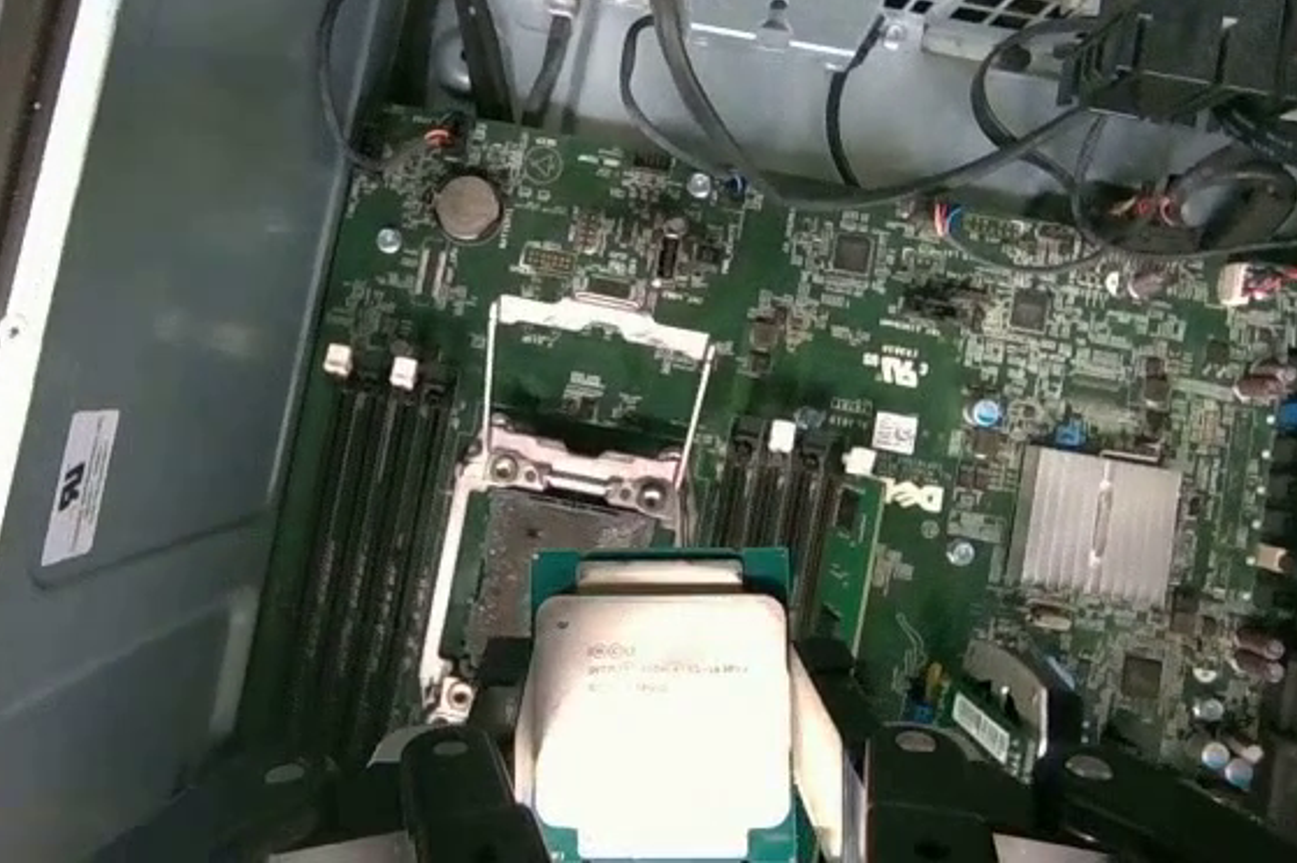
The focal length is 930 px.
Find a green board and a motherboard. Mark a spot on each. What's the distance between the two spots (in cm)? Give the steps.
Green board: pixel (857, 330), depth: about 29.1 cm
Motherboard: pixel (996, 462), depth: about 28.6 cm
Gap across the image: about 5.9 cm
Depth gap = 29.1 - 28.6 = 0.5 cm
Total distance = sqrt(gap across the image^2 + depth gap^2) = sqrt(5.9^2 + 0.5^2) = 5.9 cm
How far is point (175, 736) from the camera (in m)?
0.255
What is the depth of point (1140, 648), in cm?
28.2
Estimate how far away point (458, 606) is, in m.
0.286
